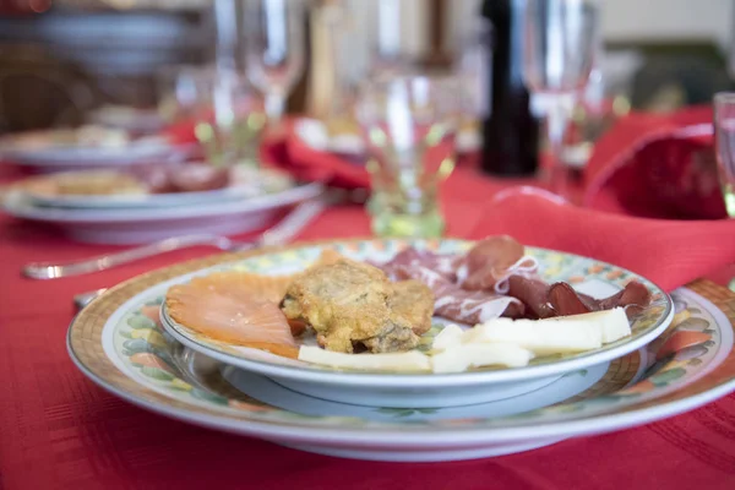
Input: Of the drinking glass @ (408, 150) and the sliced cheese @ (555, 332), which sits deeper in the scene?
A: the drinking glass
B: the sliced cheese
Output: A
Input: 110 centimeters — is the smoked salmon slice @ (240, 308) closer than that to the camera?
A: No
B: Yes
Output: B
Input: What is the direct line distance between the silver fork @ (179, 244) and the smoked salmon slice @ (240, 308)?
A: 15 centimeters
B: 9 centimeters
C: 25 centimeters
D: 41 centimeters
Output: C
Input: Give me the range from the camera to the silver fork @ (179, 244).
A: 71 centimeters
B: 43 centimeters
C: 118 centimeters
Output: A
